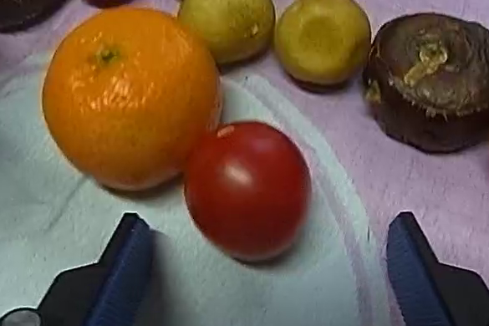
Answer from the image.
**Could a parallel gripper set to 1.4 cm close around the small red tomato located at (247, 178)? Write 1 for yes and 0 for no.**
0

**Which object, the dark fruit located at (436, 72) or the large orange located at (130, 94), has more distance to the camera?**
Measured from the camera, the farther of the dark fruit located at (436, 72) and the large orange located at (130, 94) is the dark fruit.

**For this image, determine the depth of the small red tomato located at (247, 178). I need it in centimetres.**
From the lens, the small red tomato located at (247, 178) is about 10.7 cm away.

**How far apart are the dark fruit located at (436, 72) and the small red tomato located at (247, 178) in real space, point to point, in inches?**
Taking depth into account, the dark fruit located at (436, 72) and the small red tomato located at (247, 178) are 2.3 in apart.

